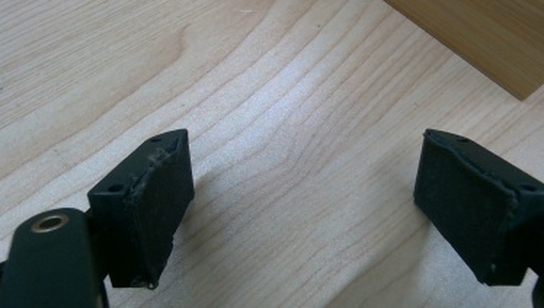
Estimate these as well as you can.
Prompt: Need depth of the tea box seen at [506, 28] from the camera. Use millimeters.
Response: 105 millimeters.

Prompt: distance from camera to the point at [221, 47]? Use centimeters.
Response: 12.9 centimeters.

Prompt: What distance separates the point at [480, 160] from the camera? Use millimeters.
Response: 68 millimeters.

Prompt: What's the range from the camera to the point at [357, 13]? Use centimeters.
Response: 13.6 centimeters.

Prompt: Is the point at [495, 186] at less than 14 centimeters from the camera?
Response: Yes.

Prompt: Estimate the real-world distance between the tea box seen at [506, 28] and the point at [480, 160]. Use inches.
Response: 2.6 inches.

